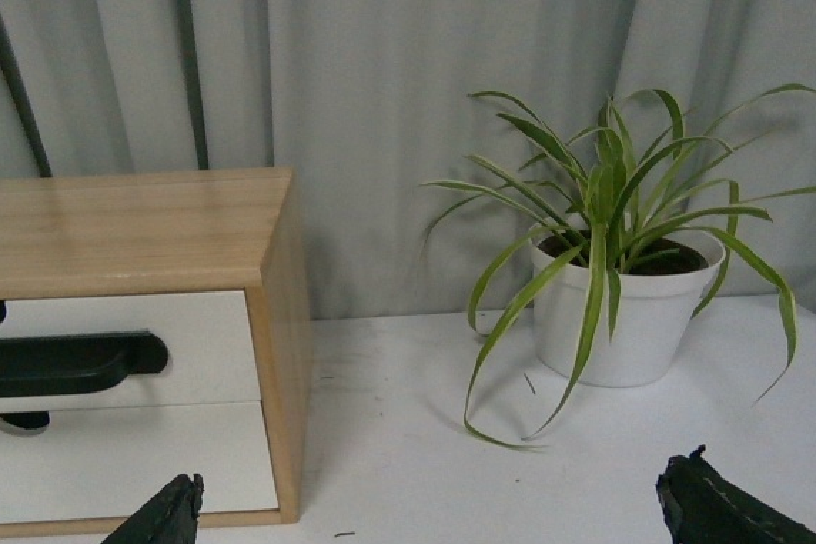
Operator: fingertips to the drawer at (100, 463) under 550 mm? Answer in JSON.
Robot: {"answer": true}
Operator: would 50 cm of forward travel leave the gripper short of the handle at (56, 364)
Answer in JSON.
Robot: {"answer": false}
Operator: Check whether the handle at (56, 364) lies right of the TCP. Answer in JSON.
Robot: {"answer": false}
